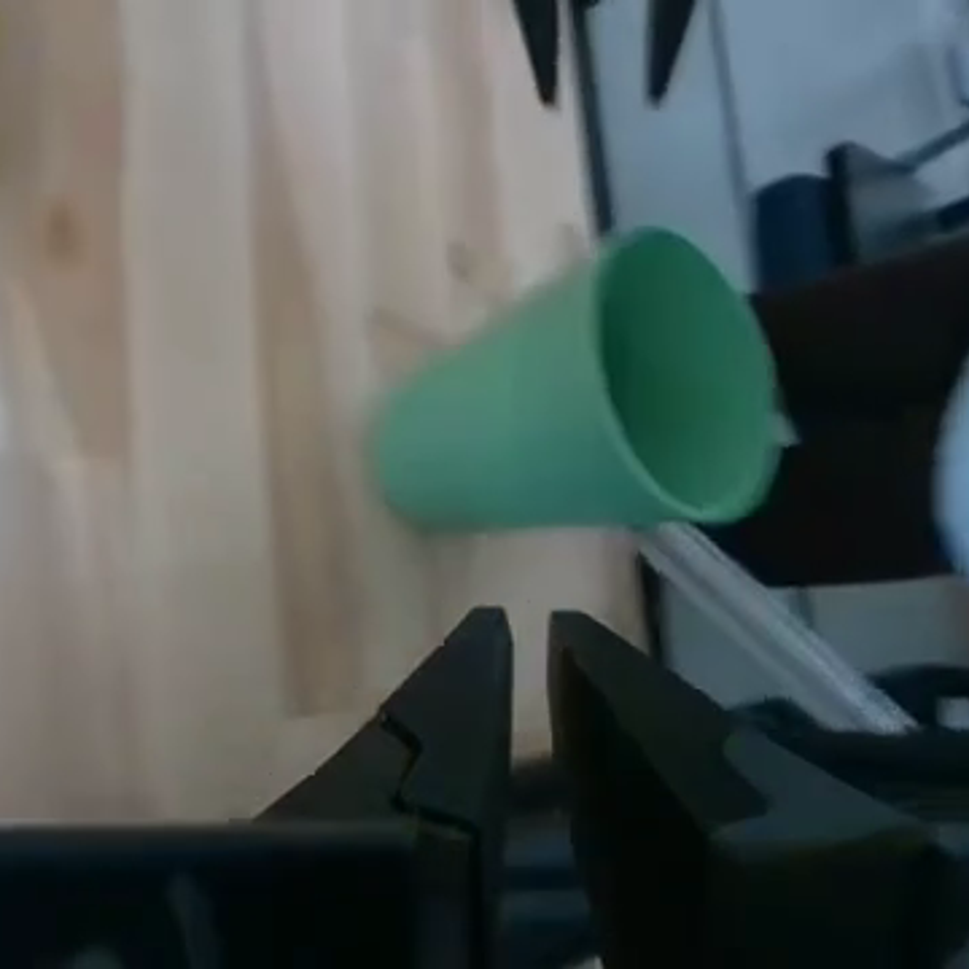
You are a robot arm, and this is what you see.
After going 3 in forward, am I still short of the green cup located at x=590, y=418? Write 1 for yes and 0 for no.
1
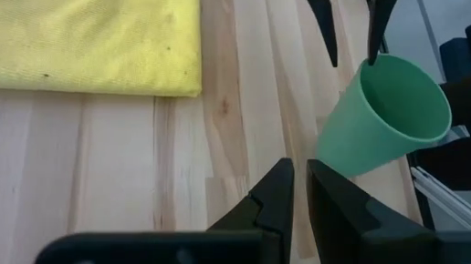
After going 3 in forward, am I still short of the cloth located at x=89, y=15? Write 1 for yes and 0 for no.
1
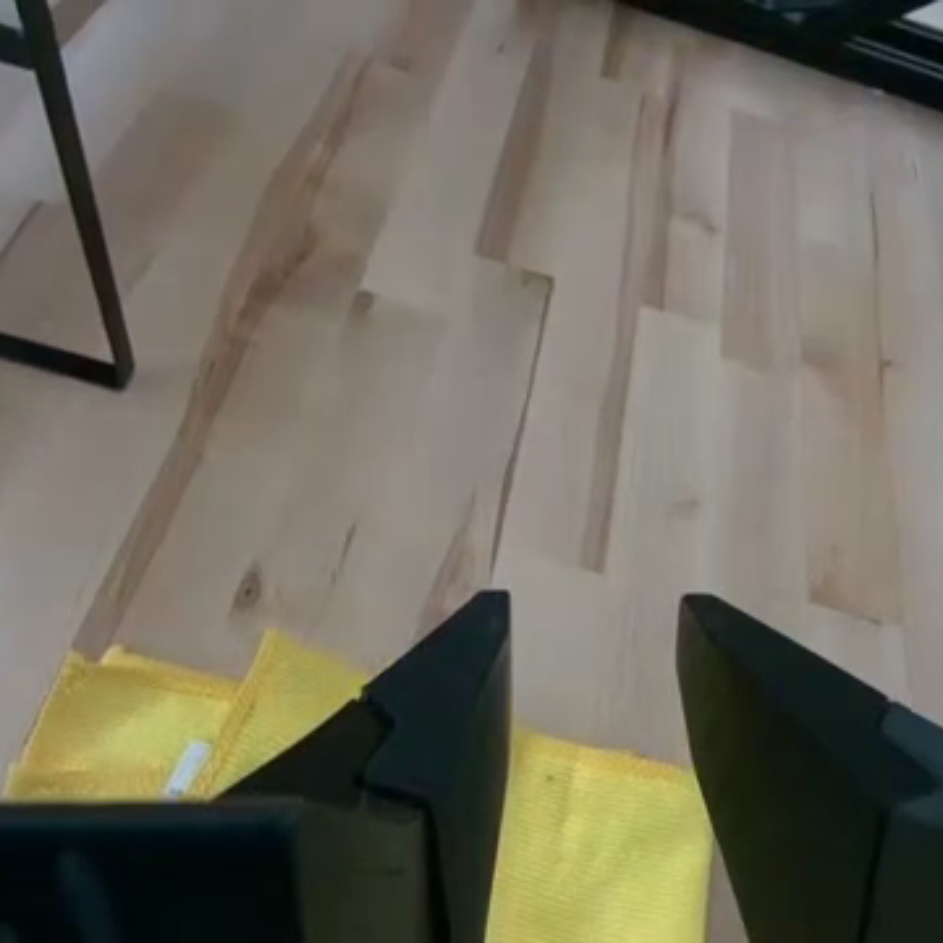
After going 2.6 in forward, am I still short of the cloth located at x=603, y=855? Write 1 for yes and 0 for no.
1
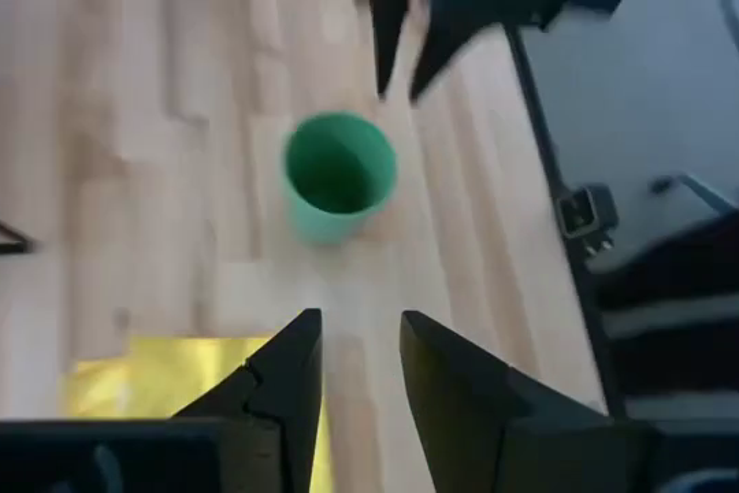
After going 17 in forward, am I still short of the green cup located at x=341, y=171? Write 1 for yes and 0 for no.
0
